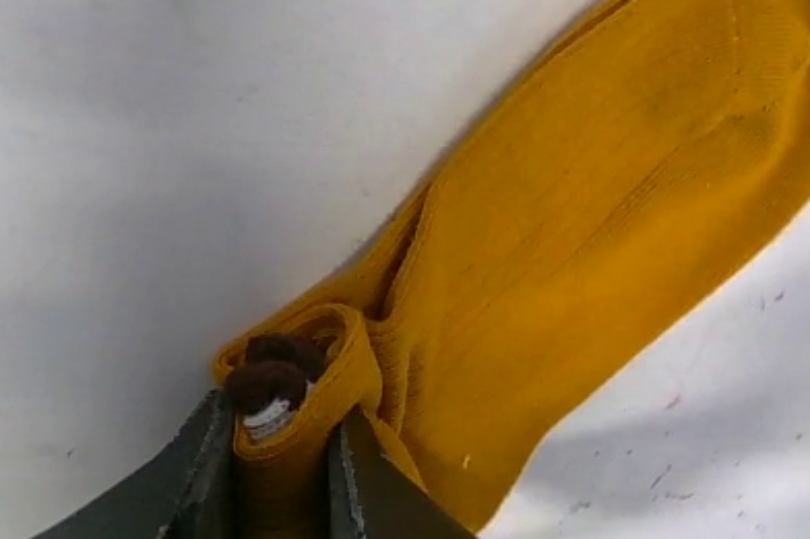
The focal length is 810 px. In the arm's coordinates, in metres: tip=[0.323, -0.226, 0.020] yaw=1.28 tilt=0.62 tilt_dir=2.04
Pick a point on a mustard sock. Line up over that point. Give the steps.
Mustard sock: pixel (666, 137)
Going straight down, the gripper lands at: (264, 383)
Error right in the image ≈ 0.085 m
Error up in the image ≈ 0.042 m
Image right, in the arm's axes = (cos(yaw), sin(yaw)) = (cos(1.28), sin(1.28)) = (0.287, 0.958)
Image up, in the arm's axes = (-sin(yaw), cos(yaw)) = (-0.958, 0.287)
Move = error right × image right + error up × image up = 0.085 × (0.287, 0.958) + 0.042 × (-0.958, 0.287) = (-0.016, 0.093) m
Target = tip + move = (0.323, -0.226) + (-0.016, 0.093) = (0.307, -0.133) m
Length of the move = √((-0.016)² + 0.093²) = 0.094 m
Lined up before the move (within 0.02 m)? 0.094 ≥ 0.02, so no
